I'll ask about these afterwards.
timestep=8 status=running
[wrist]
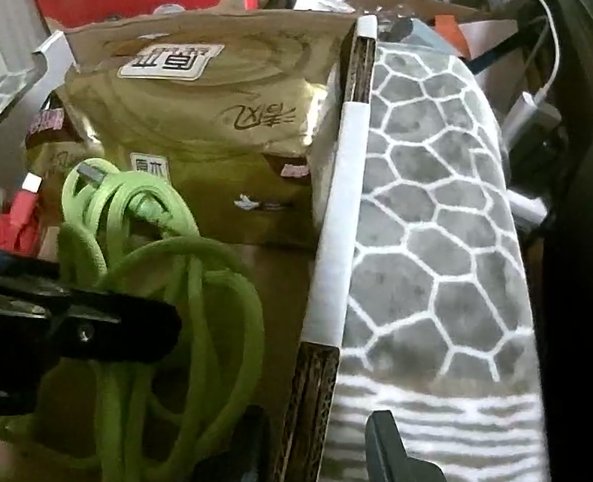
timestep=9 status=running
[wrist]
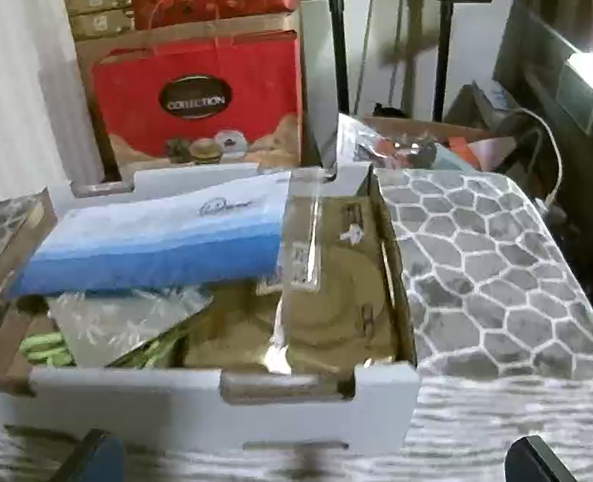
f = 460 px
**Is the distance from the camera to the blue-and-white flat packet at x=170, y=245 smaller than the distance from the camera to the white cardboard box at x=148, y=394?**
No

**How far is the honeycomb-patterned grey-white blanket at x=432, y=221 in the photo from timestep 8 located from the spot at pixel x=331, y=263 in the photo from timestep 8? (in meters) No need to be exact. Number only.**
0.10

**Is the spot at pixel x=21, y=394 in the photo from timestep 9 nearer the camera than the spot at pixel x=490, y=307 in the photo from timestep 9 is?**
Yes

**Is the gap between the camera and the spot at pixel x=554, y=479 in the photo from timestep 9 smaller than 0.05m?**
No

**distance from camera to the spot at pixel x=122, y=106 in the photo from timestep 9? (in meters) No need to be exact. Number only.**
0.70

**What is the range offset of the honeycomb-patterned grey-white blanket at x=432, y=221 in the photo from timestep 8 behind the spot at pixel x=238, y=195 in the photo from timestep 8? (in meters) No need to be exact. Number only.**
0.03

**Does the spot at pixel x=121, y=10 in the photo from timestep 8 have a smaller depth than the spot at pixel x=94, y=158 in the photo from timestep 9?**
Yes

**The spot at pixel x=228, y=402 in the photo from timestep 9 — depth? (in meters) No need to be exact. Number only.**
0.18

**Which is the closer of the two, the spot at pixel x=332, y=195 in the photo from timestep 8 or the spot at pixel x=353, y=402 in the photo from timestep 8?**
spot at pixel x=332, y=195 in the photo from timestep 8

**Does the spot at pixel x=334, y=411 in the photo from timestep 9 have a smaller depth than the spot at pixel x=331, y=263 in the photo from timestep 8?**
No

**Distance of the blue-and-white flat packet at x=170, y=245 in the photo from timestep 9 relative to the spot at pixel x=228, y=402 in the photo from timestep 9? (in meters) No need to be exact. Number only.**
0.11

